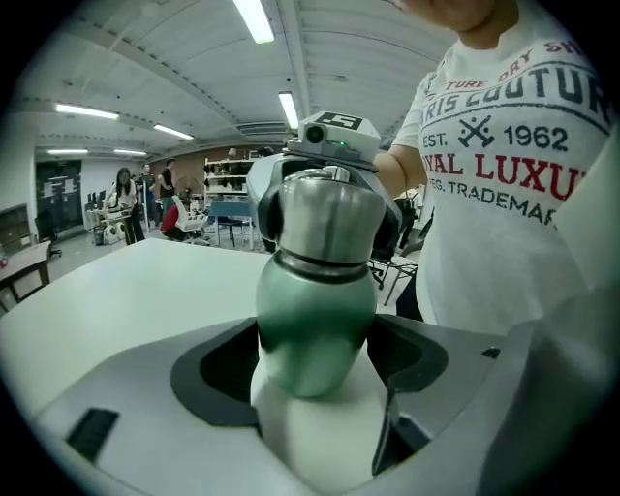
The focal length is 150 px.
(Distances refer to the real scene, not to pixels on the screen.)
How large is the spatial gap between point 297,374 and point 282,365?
0.014 meters

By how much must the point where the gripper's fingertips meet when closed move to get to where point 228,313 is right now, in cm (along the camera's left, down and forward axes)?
(11.3, 3.1, 5.1)

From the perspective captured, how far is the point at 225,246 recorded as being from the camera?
229.6 centimetres

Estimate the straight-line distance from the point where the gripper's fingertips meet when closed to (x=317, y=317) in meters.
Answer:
0.037

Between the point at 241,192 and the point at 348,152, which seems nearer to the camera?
the point at 348,152

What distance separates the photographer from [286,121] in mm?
2886

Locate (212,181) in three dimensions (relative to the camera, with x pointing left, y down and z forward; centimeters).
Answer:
(291.7, -193.2, 364.5)

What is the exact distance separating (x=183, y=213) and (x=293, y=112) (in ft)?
8.347

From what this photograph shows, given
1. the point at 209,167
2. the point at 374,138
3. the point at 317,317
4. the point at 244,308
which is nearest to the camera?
the point at 317,317

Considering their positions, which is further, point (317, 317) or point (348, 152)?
point (348, 152)

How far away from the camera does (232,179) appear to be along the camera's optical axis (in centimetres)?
359.6

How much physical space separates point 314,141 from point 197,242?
2848mm

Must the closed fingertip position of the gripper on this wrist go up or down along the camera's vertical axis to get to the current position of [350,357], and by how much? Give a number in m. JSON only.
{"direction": "down", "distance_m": 0.031}

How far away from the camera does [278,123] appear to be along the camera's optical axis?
292.5 cm

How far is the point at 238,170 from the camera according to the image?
138.08 inches

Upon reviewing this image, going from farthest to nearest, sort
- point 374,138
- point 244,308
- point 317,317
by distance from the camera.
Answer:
point 244,308 → point 374,138 → point 317,317

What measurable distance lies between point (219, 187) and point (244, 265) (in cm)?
459.7

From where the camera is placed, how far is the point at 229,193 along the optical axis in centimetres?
371.1

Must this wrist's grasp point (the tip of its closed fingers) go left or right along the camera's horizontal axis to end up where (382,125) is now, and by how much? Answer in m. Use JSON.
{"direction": "right", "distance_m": 1.647}

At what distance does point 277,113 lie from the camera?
2596mm

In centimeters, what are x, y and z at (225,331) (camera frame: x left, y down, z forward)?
(5.4, 5.4, 7.7)

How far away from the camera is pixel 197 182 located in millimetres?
3583

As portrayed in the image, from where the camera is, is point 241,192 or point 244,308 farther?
point 241,192

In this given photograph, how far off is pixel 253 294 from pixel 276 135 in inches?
176.87

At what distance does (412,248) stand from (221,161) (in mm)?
4861

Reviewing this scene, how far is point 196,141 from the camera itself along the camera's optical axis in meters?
3.319

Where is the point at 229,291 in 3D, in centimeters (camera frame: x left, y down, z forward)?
(12.3, 6.7, 19.7)
